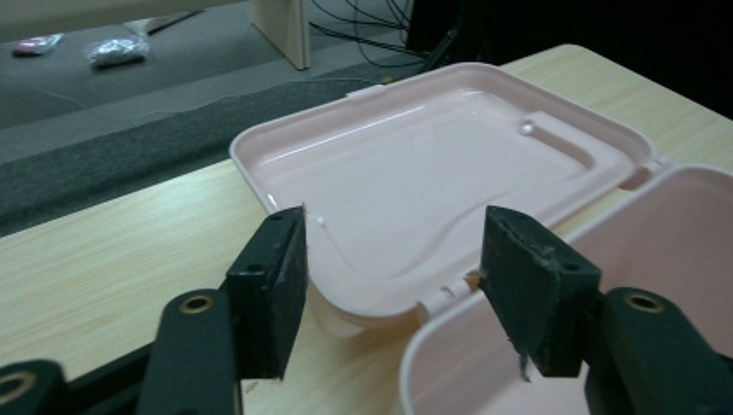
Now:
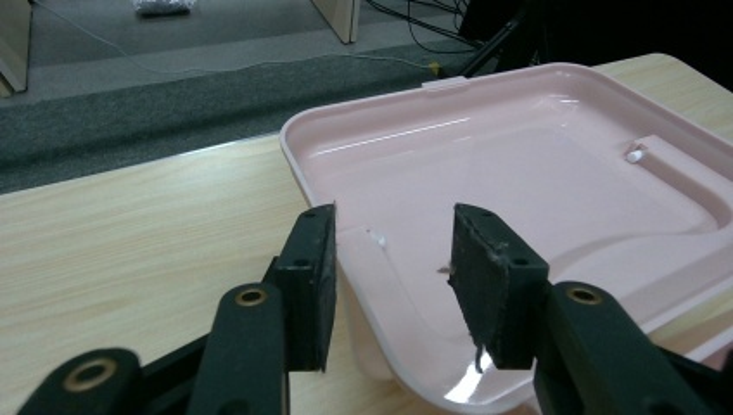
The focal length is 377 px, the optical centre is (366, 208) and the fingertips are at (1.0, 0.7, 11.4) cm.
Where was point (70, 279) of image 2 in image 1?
[63, 303]
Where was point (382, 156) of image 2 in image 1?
[321, 157]
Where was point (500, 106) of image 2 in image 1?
[418, 104]
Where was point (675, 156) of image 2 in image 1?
[556, 125]
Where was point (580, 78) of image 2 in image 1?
[479, 74]
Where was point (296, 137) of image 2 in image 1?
[244, 151]
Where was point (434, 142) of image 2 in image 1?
[364, 141]
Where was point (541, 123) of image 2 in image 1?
[455, 114]
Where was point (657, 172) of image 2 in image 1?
[544, 139]
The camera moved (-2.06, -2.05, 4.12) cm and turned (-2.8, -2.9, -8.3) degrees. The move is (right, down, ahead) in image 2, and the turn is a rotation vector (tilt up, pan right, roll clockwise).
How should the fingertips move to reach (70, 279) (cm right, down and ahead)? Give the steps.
Same point in image 1: (63, 303)
Lens distortion: small
Corrected for the turn = (63, 303) rotated by (2.8, 2.9, 8.3) degrees = (87, 239)
Parallax in y = 239 - 279 = -40 px
Pixels from centre = 239 - 208 = 31 px
Depth = (focal length × move down - pixels from centre × move ahead) / parallax = (377 × (-2.05) - 31 × 4.12) / (-40) = (-772.85 - 127.72) / (-40) = -900.57 / (-40) = 22.5 cm
Right of the camera ≈ -17.9 cm
Down from the camera ≈ 4.3 cm
From the fingertips = (right, down, depth) - fingertips = (-17.9, 4.3, 22.5) - (1.0, 0.7, 11.4) = (-18.9, 3.6, 11.1) cm
Is that point where the fingertips would close? no
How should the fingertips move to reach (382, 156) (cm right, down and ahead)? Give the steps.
Same point in image 1: (321, 157)
Lens distortion: small
Corrected for the turn = (321, 157) rotated by (2.8, 2.9, 8.3) degrees = (349, 134)
Parallax in x = 349 - 382 = -33 px
Pixels from centre = 349 - 366 = -17 px
Depth = (focal length × move right - pixels from centre × move ahead) / parallax = (377 × (-2.06) - (-17) × 4.12) / (-33) = (-776.62 - (-70.04)) / (-33) = -706.58 / (-33) = 21.4 cm
Right of the camera = (x - centre x) × depth / focal length = (382 - 366) × 21.4 / 377 = 0.9 cm
Down from the camera = (y - centre y) × depth / focal length = (156 - 208) × 21.4 / 377 = -3.0 cm
From the fingertips = (right, down, depth) - fingertips = (0.9, -3.0, 21.4) - (1.0, 0.7, 11.4) = (-0.1, -3.7, 10.0) cm
Is that point where the fingertips would close? no
